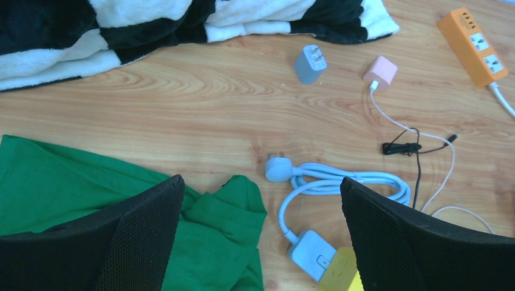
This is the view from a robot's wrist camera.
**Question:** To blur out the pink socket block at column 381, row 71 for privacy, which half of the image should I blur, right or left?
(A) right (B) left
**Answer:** A

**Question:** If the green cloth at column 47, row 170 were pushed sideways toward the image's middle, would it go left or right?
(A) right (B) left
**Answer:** A

